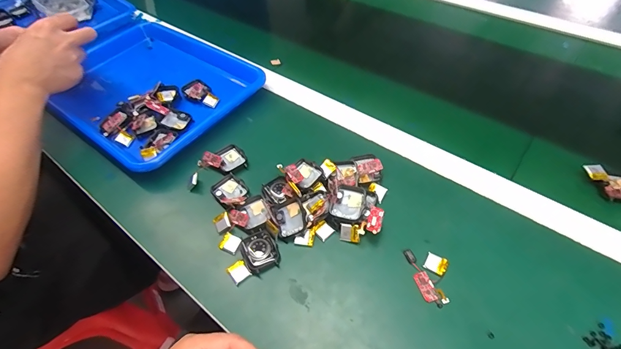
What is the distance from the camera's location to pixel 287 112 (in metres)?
0.527

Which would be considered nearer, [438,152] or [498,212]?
[498,212]

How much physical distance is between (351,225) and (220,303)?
161 millimetres

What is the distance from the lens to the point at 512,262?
359 mm

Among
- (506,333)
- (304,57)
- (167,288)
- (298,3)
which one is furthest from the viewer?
(298,3)

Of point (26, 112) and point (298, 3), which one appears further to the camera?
point (298, 3)

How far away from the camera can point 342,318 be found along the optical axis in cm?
33.3

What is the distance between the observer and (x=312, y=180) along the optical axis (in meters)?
0.421

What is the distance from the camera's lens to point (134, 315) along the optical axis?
0.791 meters

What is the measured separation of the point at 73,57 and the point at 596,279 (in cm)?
67.1

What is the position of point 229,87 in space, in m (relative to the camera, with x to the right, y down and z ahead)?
(-0.122, -0.132, 0.520)

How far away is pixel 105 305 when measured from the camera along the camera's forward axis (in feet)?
2.259

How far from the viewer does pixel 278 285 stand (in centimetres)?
36.0

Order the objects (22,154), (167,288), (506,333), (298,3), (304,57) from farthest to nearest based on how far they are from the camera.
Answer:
1. (298,3)
2. (167,288)
3. (304,57)
4. (22,154)
5. (506,333)

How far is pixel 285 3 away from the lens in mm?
1436

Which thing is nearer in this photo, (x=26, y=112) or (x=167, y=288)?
(x=26, y=112)

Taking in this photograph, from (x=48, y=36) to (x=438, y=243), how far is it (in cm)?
54.7

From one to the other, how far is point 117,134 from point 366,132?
355 mm

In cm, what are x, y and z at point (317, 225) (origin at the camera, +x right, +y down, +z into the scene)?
(0.8, 5.8, 39.4)

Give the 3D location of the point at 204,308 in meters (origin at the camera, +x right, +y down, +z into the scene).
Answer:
(-0.109, 0.138, 0.352)

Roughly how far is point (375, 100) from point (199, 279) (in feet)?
1.205

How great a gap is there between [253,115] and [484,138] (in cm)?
33.8

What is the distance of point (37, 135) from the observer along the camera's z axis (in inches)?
17.53
